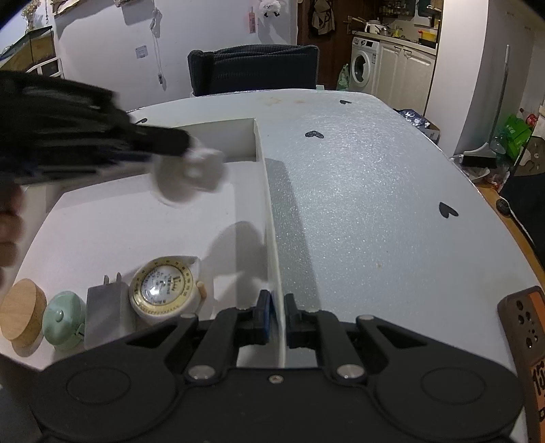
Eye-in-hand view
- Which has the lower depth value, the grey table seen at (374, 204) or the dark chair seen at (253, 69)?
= grey table
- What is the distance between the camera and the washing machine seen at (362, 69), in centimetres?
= 221.1
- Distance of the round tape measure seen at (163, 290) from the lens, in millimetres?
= 152
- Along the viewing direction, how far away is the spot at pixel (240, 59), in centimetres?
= 55.0
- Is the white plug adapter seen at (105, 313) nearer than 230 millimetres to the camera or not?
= Yep
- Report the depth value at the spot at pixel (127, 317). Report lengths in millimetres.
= 137
